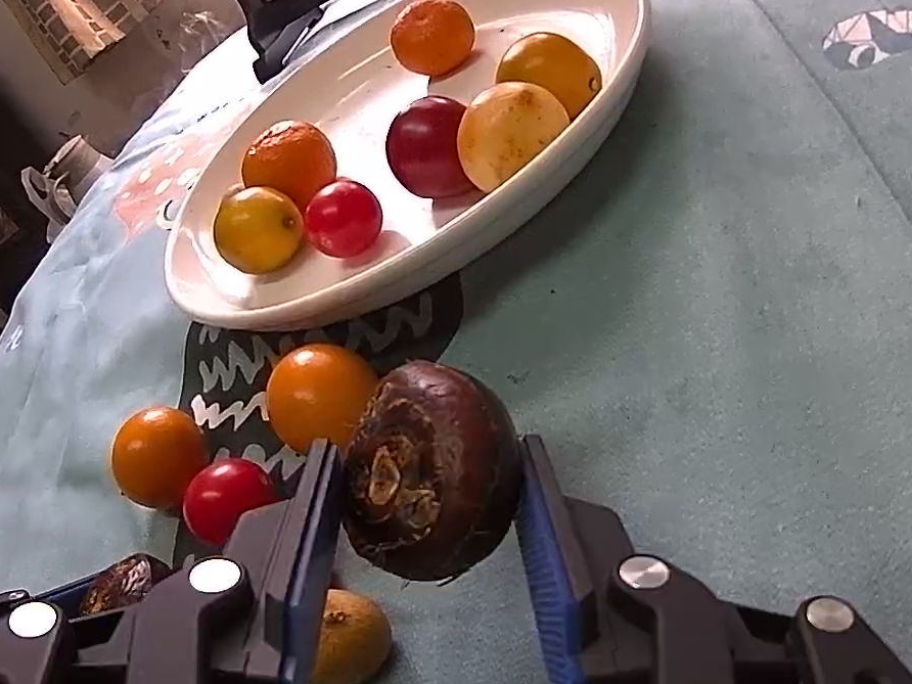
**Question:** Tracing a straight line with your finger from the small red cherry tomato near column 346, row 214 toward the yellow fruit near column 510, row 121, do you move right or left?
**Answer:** right

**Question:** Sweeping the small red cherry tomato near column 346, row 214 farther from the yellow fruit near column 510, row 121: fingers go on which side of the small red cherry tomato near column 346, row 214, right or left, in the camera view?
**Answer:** right

